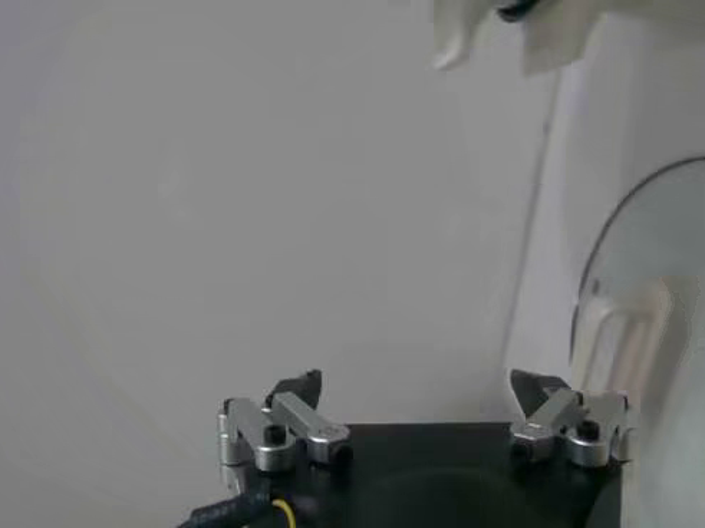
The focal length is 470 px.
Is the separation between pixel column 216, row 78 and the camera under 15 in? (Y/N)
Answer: N
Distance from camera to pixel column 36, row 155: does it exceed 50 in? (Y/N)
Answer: N
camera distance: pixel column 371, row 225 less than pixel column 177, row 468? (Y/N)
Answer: Y
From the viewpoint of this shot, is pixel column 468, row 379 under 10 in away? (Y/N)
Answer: N
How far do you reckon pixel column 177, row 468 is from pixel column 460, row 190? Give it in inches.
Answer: 24.2 in
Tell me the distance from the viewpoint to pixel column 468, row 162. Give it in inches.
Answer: 23.7 in
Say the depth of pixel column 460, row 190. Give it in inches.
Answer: 24.2 in
